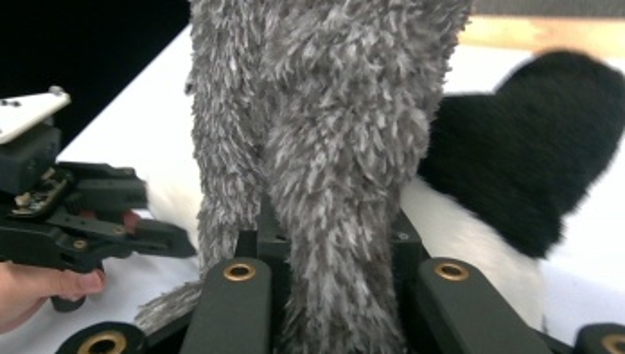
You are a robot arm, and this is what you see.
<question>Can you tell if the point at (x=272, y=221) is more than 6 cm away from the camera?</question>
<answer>Yes</answer>
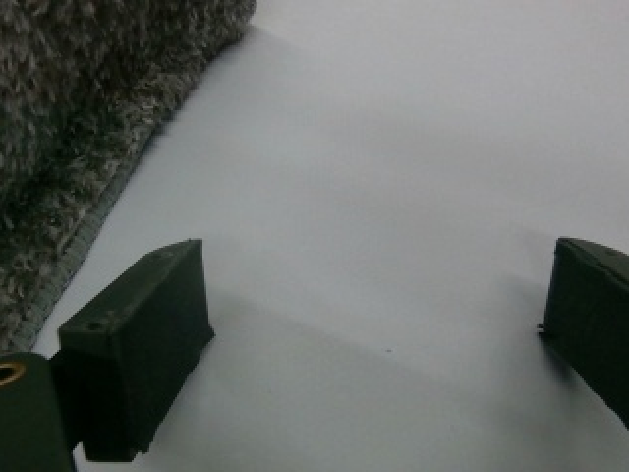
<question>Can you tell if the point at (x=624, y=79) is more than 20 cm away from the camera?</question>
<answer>No</answer>
